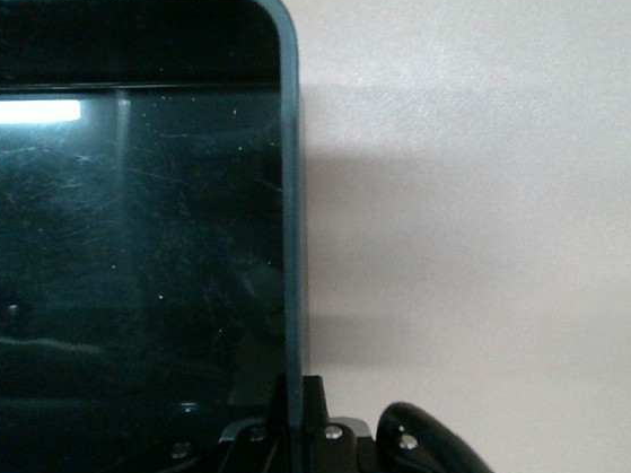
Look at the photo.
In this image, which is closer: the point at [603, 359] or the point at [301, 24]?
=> point at [301, 24]
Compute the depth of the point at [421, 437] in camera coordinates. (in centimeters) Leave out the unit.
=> 11.2
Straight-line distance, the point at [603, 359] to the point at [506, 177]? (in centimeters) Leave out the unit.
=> 11.0
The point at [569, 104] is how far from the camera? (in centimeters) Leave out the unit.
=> 19.0
